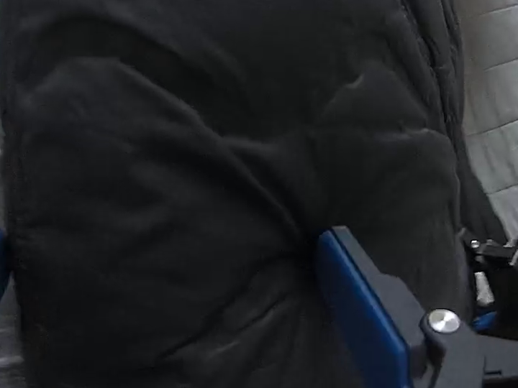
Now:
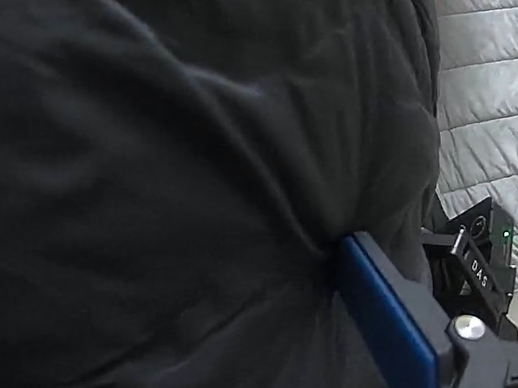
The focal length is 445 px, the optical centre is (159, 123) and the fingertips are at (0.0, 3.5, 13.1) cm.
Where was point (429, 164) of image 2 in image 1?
[446, 179]
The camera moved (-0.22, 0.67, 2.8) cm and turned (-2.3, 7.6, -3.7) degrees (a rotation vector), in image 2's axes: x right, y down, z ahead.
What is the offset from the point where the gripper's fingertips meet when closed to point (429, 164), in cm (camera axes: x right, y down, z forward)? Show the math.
Same point in image 1: (446, 179)
Lens distortion: too large to triangulate
Estimated depth ≈ 11.1 cm
Right of the camera ≈ 7.8 cm
Down from the camera ≈ 1.2 cm
Offset = (right, down, depth) - fingertips = (7.8, 1.2, 11.1) - (0.0, 3.5, 13.1) = (7.8, -2.3, -2.0) cm
Is that point where the fingertips would close? no
